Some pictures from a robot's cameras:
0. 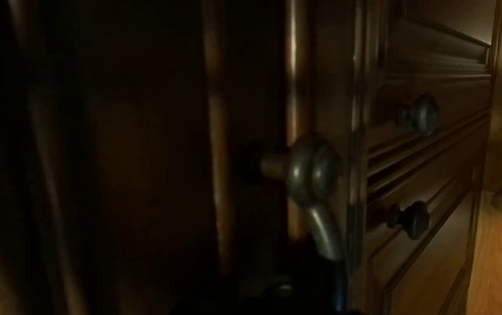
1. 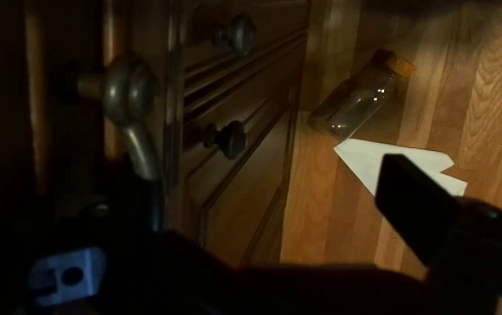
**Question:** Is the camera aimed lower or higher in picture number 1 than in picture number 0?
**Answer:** Lower

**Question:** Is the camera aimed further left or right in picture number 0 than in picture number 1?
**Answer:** Left

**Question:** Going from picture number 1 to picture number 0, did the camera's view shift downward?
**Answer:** No

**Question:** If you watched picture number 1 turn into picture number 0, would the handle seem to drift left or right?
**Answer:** Right

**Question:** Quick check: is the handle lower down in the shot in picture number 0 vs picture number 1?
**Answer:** Yes

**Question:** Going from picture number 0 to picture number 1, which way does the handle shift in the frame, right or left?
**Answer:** Left

